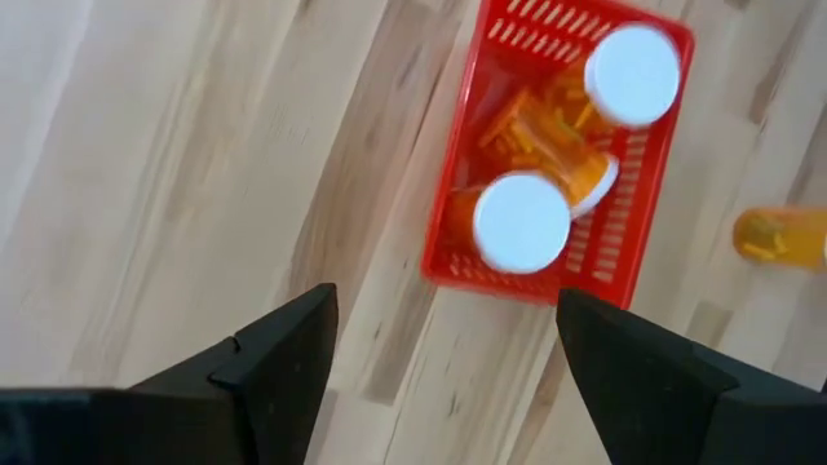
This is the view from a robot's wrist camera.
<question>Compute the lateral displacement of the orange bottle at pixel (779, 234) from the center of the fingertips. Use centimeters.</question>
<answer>right 22.5 cm</answer>
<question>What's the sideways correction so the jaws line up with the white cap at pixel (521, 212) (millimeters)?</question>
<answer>right 37 mm</answer>
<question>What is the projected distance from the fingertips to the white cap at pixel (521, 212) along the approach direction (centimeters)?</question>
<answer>8.6 cm</answer>
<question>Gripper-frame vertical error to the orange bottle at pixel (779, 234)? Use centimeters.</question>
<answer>down 3.5 cm</answer>
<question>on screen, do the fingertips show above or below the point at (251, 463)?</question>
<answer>above</answer>
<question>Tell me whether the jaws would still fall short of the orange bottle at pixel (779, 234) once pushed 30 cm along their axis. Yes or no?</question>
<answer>no</answer>
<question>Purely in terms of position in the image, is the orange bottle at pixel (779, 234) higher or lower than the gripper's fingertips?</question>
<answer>higher</answer>
